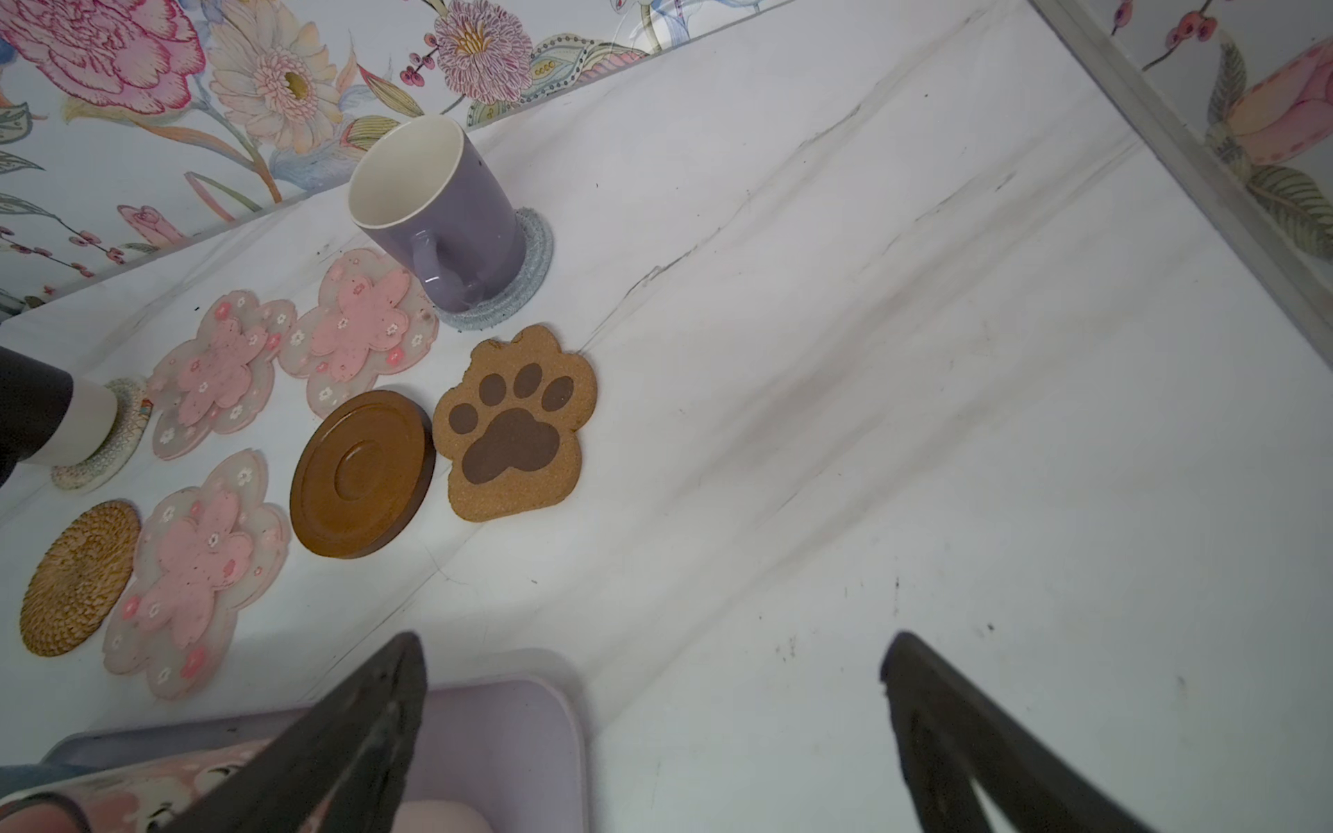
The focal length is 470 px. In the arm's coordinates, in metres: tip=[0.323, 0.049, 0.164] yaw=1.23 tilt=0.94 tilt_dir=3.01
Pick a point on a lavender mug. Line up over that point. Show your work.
Lavender mug: at (465, 235)
Spot straight below the gripper: (731, 641)
Error right in the picture ≈ -0.140 m
Error up in the picture ≈ 0.217 m
Picture right, in the arm's axes = (cos(yaw), sin(yaw)) = (cos(1.23), sin(1.23)) = (0.334, 0.942)
Picture up, in the arm's axes = (-sin(yaw), cos(yaw)) = (-0.942, 0.334)
Move = error right · picture right + error up · picture up = -0.140 · (0.334, 0.942) + 0.217 · (-0.942, 0.334) = (-0.251, -0.059) m
Goal = tip + move = (0.323, 0.049) + (-0.251, -0.059) = (0.072, -0.010) m
Distance to move = √((-0.251)² + (-0.059)²) = 0.258 m
Already lined up (within 0.02 m)? 0.258 ≥ 0.02, so no
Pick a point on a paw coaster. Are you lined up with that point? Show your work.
Paw coaster: at (507, 421)
Spot straight below the gripper: (731, 641)
Error right in the picture ≈ -0.134 m
Error up in the picture ≈ 0.121 m
Picture right, in the arm's axes = (cos(yaw), sin(yaw)) = (cos(1.23), sin(1.23)) = (0.334, 0.942)
Picture up, in the arm's axes = (-sin(yaw), cos(yaw)) = (-0.942, 0.334)
Move = error right · picture right + error up · picture up = -0.134 · (0.334, 0.942) + 0.121 · (-0.942, 0.334) = (-0.159, -0.086) m
Goal = tip + move = (0.323, 0.049) + (-0.159, -0.086) = (0.164, -0.037) m
Distance to move = √((-0.159)² + (-0.086)²) = 0.181 m
Lined up (within 0.02 m)? 0.181 ≥ 0.02, so no
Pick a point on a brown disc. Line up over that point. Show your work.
Brown disc: at (368, 458)
Spot straight below the gripper: (731, 641)
Error right in the picture ≈ -0.241 m
Error up in the picture ≈ 0.108 m
Picture right, in the arm's axes = (cos(yaw), sin(yaw)) = (cos(1.23), sin(1.23)) = (0.334, 0.942)
Picture up, in the arm's axes = (-sin(yaw), cos(yaw)) = (-0.942, 0.334)
Move = error right · picture right + error up · picture up = -0.241 · (0.334, 0.942) + 0.108 · (-0.942, 0.334) = (-0.182, -0.191) m
Goal = tip + move = (0.323, 0.049) + (-0.182, -0.191) = (0.141, -0.142) m
Distance to move = √((-0.182)² + (-0.191)²) = 0.264 m
Already lined up (within 0.02 m)? 0.264 ≥ 0.02, so no
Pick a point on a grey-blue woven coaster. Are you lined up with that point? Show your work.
Grey-blue woven coaster: at (497, 307)
Spot straight below the gripper: (731, 641)
Error right in the picture ≈ -0.153 m
Error up in the picture ≈ 0.208 m
Picture right, in the arm's axes = (cos(yaw), sin(yaw)) = (cos(1.23), sin(1.23)) = (0.334, 0.942)
Picture up, in the arm's axes = (-sin(yaw), cos(yaw)) = (-0.942, 0.334)
Move = error right · picture right + error up · picture up = -0.153 · (0.334, 0.942) + 0.208 · (-0.942, 0.334) = (-0.247, -0.075) m
Goal = tip + move = (0.323, 0.049) + (-0.247, -0.075) = (0.076, -0.026) m
Distance to move = √((-0.247)² + (-0.075)²) = 0.258 m
Lined up (within 0.02 m)? 0.258 ≥ 0.02, so no
